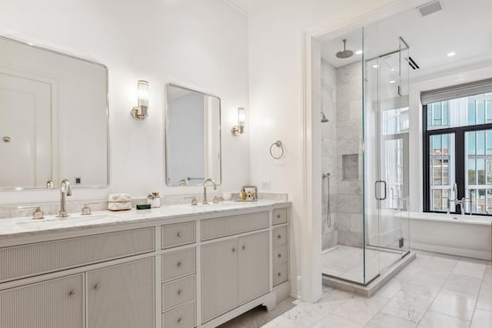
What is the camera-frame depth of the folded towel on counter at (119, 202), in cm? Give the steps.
Opposite edges: (107, 202), (131, 202)
Real span across the view: about 17.3 cm
Span in the image = 131 - 107 = 24 px
Focal length: about 270 px
Distance = focal length * real span / span in the image = 270 * 17.3 / 24 = 194.6 cm
